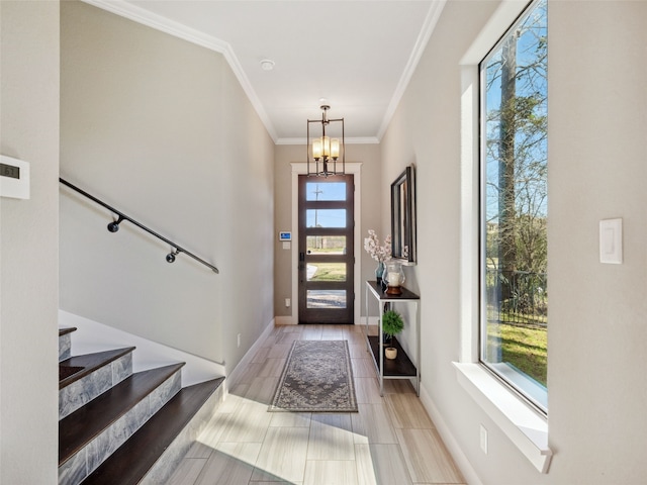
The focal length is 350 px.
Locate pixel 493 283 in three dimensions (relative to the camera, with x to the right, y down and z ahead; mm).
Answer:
(867, 208, 1765)

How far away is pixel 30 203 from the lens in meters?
1.10

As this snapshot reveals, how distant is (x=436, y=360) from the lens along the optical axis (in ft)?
7.93

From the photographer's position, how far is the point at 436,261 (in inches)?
95.3

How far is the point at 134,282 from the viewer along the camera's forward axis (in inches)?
102

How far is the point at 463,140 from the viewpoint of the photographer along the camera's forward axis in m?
1.91

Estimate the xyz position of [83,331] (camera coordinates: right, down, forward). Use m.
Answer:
(-1.68, 0.63, 2.43)

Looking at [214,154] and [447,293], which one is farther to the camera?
[214,154]

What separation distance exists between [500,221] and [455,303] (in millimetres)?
575

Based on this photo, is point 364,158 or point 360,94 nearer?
point 360,94

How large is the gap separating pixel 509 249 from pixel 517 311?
0.94 feet

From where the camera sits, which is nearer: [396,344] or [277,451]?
[277,451]

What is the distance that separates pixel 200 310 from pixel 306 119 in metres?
2.93

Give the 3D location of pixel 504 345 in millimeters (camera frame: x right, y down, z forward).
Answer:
(873, 494, 1668)

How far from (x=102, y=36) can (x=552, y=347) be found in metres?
3.30

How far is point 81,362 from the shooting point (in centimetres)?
212

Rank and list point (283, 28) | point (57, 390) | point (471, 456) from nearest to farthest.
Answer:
point (57, 390)
point (471, 456)
point (283, 28)

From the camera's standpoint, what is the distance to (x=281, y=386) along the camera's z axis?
9.99 feet

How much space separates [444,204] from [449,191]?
125 millimetres

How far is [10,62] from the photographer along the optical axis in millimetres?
1039

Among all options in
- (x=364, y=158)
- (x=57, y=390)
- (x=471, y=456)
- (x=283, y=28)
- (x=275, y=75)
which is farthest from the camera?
(x=364, y=158)

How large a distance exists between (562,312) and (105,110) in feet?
9.85

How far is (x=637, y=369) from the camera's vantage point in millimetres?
799
